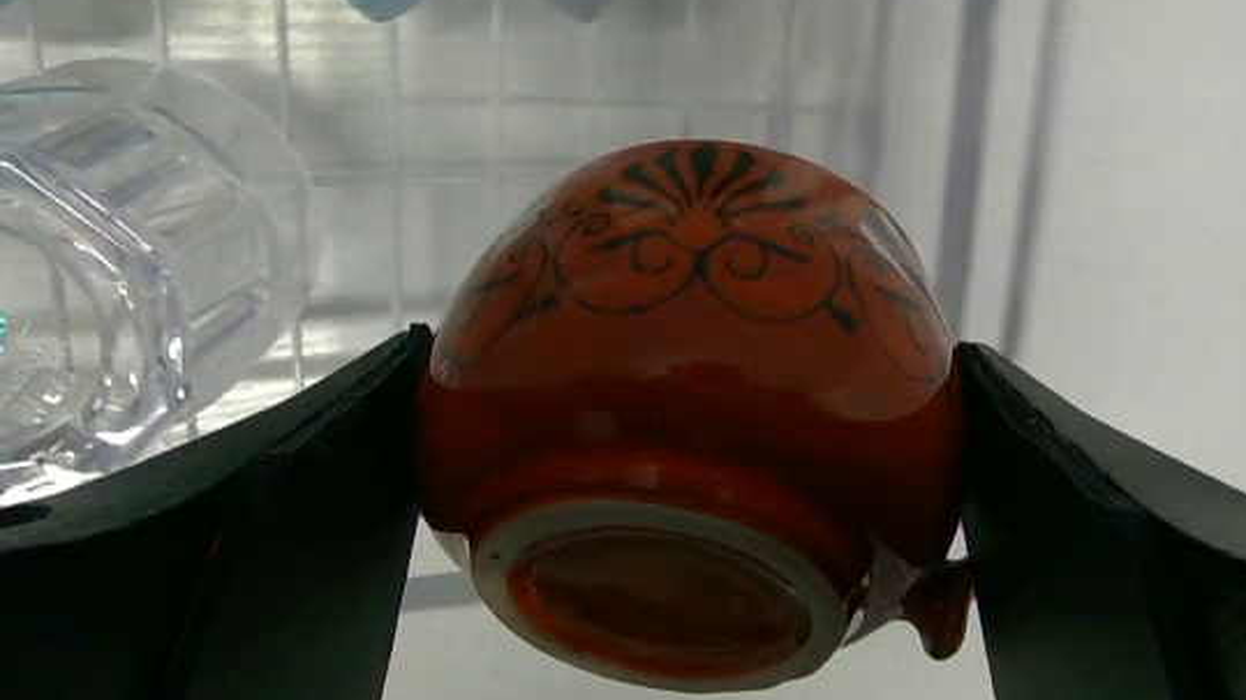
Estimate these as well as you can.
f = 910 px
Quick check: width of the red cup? roughly 70 millimetres
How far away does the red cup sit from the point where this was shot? Looks like 102 millimetres.
